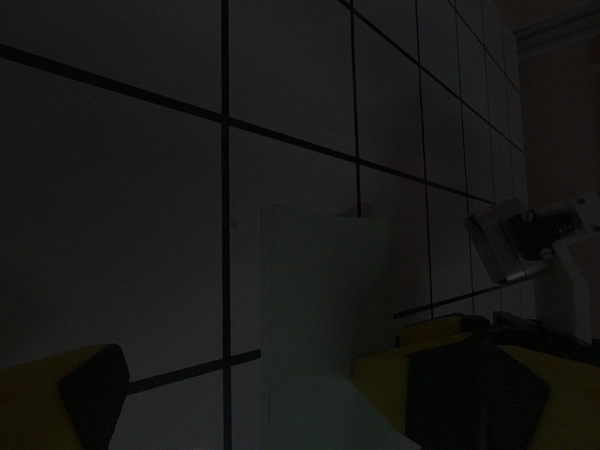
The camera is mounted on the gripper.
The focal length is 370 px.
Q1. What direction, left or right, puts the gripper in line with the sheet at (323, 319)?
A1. Right

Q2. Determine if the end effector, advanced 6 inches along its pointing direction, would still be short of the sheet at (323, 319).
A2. No

